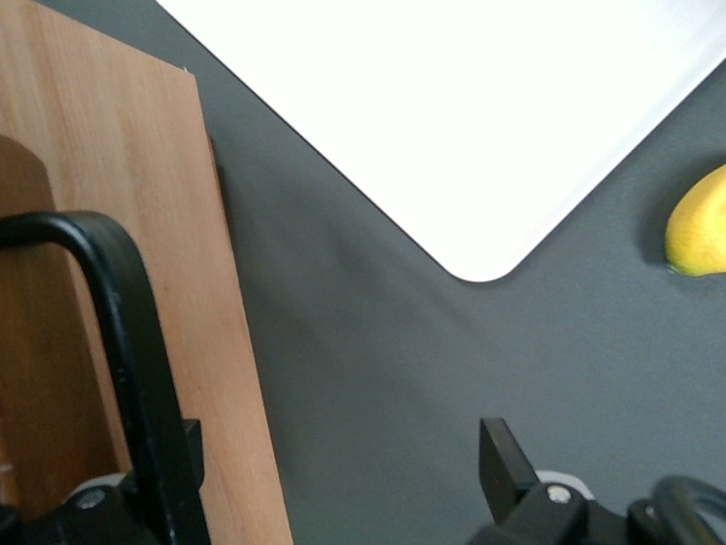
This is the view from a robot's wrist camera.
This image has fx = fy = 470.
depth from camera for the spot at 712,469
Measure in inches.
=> ~13.2 in.
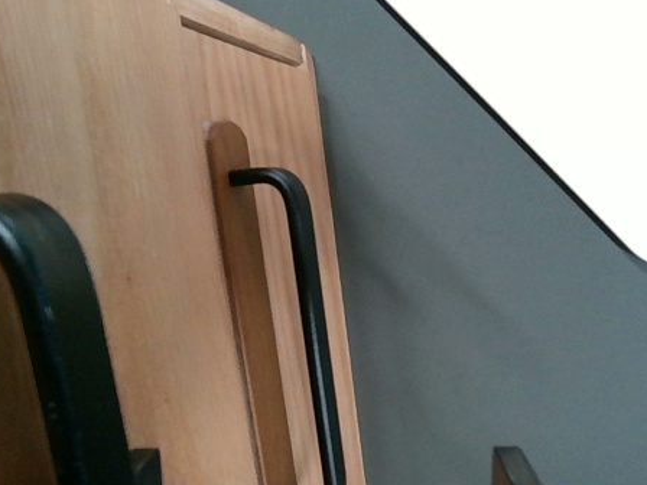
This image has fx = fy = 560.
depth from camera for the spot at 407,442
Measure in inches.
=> ~15.1 in.
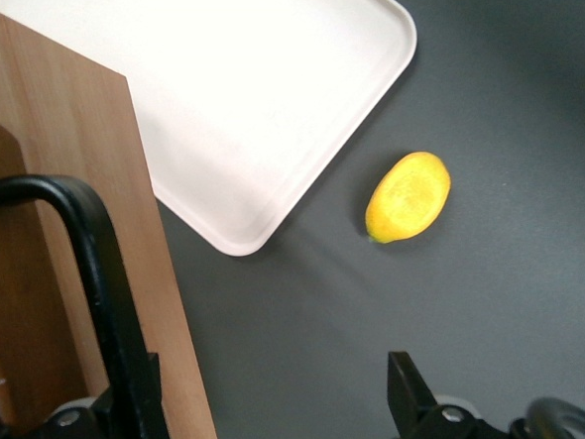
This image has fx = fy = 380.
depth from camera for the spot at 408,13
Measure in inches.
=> ~13.0 in.
